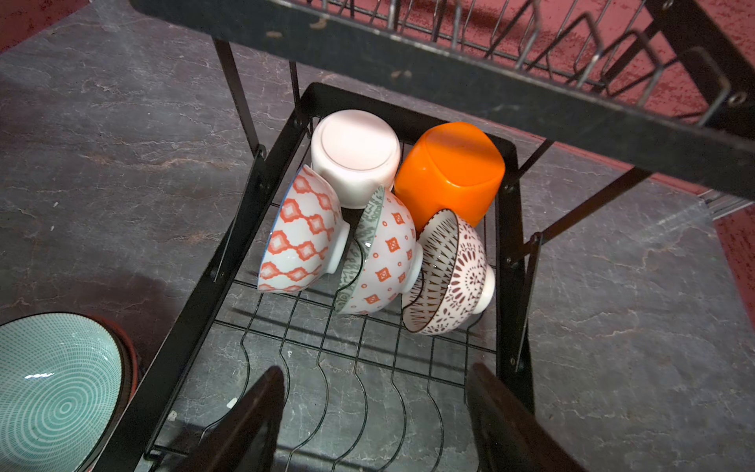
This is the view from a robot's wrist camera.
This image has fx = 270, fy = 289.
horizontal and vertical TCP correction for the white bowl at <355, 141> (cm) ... 2 to the left; 4 up
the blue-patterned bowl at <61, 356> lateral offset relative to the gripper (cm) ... 24 to the left
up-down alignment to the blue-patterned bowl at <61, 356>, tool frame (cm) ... 9 down
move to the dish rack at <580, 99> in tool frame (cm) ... 7 to the right; 8 up; 3 forward
